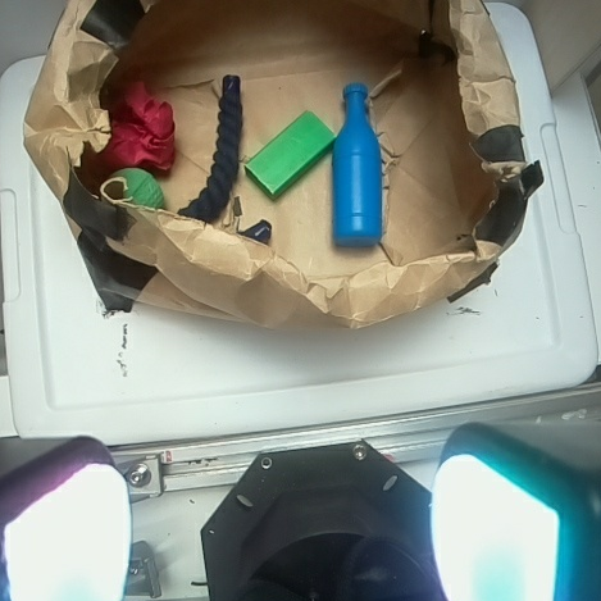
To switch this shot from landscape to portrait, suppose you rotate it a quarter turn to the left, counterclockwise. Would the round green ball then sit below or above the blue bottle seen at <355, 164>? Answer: below
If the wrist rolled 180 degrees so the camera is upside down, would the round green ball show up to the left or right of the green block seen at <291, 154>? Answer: right
